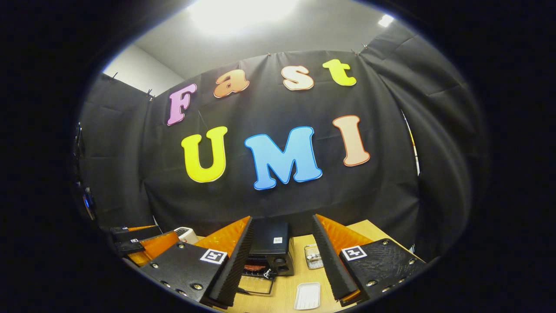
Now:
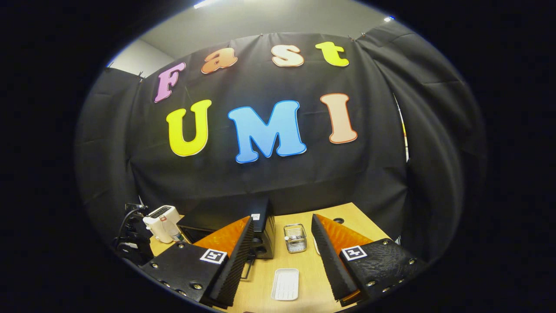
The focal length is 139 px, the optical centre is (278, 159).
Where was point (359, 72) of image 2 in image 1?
[366, 90]
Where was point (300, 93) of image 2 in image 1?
[313, 117]
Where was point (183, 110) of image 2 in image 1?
[198, 136]
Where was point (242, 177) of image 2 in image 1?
[261, 203]
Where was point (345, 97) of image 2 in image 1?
[356, 119]
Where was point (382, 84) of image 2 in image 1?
[388, 100]
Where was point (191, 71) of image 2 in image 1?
[203, 94]
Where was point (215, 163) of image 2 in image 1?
[234, 189]
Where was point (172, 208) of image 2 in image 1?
[189, 230]
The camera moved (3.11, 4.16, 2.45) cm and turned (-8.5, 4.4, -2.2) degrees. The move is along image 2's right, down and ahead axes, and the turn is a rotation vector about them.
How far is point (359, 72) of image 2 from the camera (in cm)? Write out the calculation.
Match in image 1: (366, 90)
Lens distortion: too large to triangulate
Depth ≈ 59.6 cm
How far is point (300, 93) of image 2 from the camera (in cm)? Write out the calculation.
Match in image 1: (313, 117)
Lens distortion: too large to triangulate
Depth ≈ 61.7 cm
